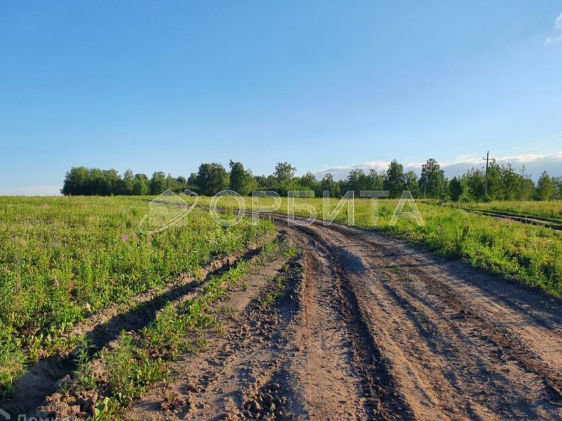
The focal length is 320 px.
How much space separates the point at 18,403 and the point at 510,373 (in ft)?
17.8

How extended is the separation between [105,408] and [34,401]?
3.18 feet

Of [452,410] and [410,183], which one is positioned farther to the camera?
[410,183]

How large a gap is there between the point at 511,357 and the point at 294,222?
15.7 metres

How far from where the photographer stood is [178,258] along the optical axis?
8275mm

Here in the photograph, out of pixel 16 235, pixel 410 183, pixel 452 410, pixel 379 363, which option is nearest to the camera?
pixel 452 410

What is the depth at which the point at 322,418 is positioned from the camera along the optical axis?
304cm

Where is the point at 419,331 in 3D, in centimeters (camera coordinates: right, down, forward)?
(213, 188, 492)

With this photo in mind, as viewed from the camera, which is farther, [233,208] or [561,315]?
[233,208]

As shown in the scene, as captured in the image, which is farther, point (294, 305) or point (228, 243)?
point (228, 243)

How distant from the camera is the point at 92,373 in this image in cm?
346

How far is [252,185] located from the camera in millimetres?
78822

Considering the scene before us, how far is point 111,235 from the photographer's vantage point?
10.5 m

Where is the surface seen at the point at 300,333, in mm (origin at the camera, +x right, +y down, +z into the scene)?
(290, 1878, 4877)

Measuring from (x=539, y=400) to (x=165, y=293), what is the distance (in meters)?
5.71

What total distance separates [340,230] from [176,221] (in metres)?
7.90

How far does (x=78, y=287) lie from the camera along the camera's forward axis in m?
5.77

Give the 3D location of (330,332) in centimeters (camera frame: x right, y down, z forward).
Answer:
(76, 188, 492)

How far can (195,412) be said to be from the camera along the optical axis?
10.3ft

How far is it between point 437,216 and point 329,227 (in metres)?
5.75

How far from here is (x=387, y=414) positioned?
3.10m

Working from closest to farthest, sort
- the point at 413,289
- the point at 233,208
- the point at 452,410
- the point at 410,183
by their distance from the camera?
the point at 452,410 → the point at 413,289 → the point at 233,208 → the point at 410,183

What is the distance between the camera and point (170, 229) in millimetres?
12636
